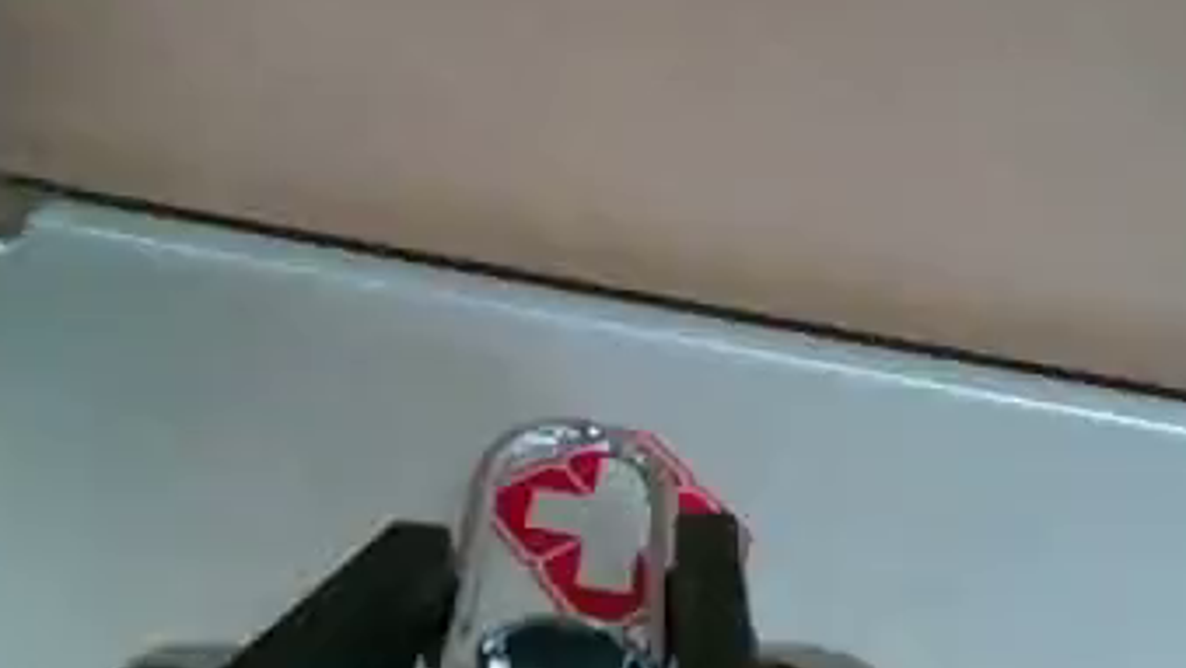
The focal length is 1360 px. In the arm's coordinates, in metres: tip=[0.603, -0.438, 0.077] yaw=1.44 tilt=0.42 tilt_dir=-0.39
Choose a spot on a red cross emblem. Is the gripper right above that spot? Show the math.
Red cross emblem: pixel (579, 526)
Where the gripper would land: (557, 581)
Error right in the image ≈ 0.001 m
Error up in the image ≈ -0.007 m, after correcting for the viewing angle (in raw pixels, the point is above the landing spot)
Image right, in the arm's axes = (cos(yaw), sin(yaw)) = (cos(1.44), sin(1.44)) = (0.130, 0.991)
Image up, in the arm's axes = (-sin(yaw), cos(yaw)) = (-0.991, 0.130)
Move = error right · image right + error up · image up = 0.001 · (0.130, 0.991) + (-0.007) · (-0.991, 0.130) = (0.007, 0.000) m
Goal = tip + move = (0.603, -0.438) + (0.007, 0.000) = (0.610, -0.438) m
Length of the move = √(0.007² + 0.000²) = 0.007 m
Lined up (within 0.02 m)? 0.007 < 0.02, so yes
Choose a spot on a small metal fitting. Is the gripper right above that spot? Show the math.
Small metal fitting: pixel (558, 631)
Where the gripper would land: (557, 581)
Error right in the image ≈ 0.003 m
Error up in the image ≈ 0.008 m, after correcting for the viewing angle (in raw pixels, the point is below the landing spot)
Image right, in the arm's axes = (cos(yaw), sin(yaw)) = (cos(1.44), sin(1.44)) = (0.130, 0.991)
Image up, in the arm's axes = (-sin(yaw), cos(yaw)) = (-0.991, 0.130)
Move = error right · image right + error up · image up = 0.003 · (0.130, 0.991) + 0.008 · (-0.991, 0.130) = (-0.008, 0.004) m
Goal = tip + move = (0.603, -0.438) + (-0.008, 0.004) = (0.595, -0.434) m
Length of the move = √((-0.008)² + 0.004²) = 0.009 m
Lined up (within 0.02 m)? 0.009 < 0.02, so yes
